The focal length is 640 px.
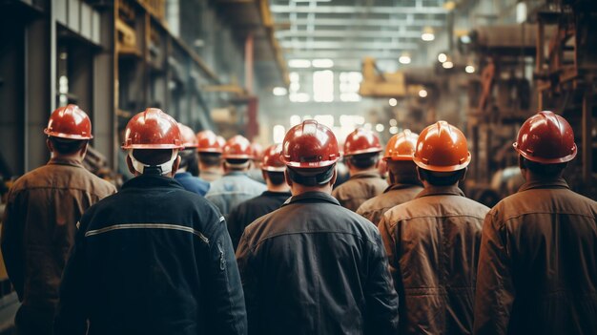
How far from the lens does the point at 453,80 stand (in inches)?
775

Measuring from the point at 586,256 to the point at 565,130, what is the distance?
0.74 m

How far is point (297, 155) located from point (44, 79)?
7.98 meters

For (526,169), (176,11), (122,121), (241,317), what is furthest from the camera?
(176,11)

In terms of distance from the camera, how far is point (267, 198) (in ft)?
17.3

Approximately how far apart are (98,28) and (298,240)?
36.6 ft

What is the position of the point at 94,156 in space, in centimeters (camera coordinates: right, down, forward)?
(-356, -20, 1118)

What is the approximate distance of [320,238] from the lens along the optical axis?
10.1ft

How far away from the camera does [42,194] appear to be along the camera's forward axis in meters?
4.50

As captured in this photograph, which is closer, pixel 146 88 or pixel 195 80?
pixel 146 88

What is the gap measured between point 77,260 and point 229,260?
2.28 feet

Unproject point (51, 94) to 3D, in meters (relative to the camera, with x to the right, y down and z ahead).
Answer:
(-3.88, -1.14, 10.05)

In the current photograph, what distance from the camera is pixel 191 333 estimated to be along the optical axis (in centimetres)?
291

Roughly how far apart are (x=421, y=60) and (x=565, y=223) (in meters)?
41.2

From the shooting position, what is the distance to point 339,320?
9.93 feet

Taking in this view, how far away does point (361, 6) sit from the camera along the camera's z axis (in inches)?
1385

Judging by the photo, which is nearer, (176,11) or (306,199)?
(306,199)

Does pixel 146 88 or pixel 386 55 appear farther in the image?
pixel 386 55

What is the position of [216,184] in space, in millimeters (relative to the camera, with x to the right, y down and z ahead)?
(-844, 176, 6535)

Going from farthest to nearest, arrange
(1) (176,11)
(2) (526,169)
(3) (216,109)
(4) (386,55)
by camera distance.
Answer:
(4) (386,55) > (3) (216,109) > (1) (176,11) > (2) (526,169)

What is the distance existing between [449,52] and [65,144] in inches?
741

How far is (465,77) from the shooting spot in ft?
62.2

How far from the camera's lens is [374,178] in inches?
235
